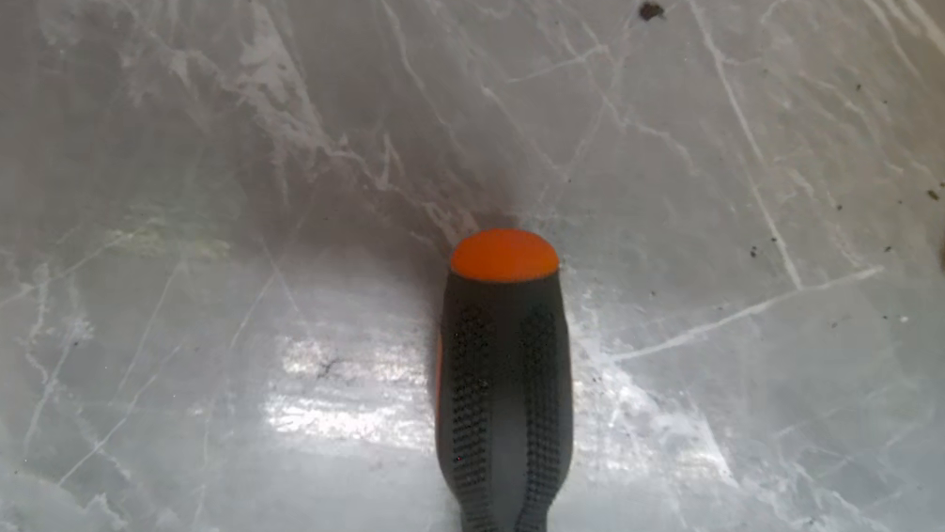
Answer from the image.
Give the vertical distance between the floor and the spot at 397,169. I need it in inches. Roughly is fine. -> 0in
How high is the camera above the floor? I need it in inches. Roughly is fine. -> 6in
